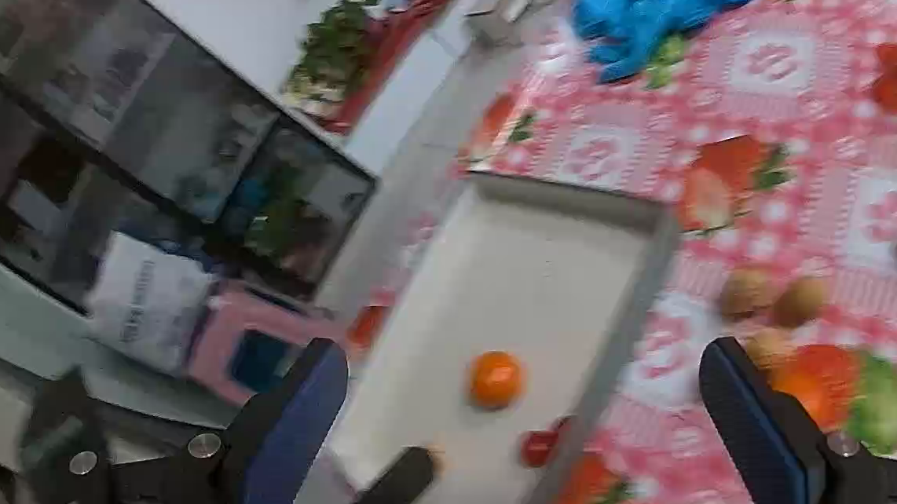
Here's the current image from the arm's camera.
What distance is there between the white tray seen at x=553, y=274 and the orange seen at x=496, y=373? Answer: 90 mm.
How wide does the orange seen at x=496, y=373 measure? Answer: 35 mm.
ok so the white tray and the orange seen at x=496, y=373, which one is further away from the camera in this shot Answer: The white tray.
